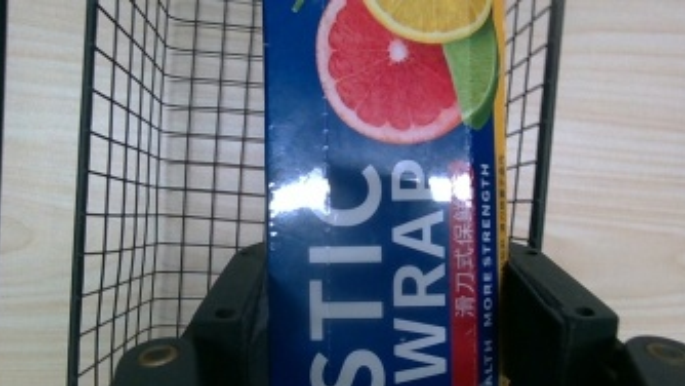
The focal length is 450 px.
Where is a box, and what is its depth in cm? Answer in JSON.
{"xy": [386, 161], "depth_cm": 8.4}
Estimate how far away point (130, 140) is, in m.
0.206
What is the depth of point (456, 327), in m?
0.084
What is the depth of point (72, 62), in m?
0.203
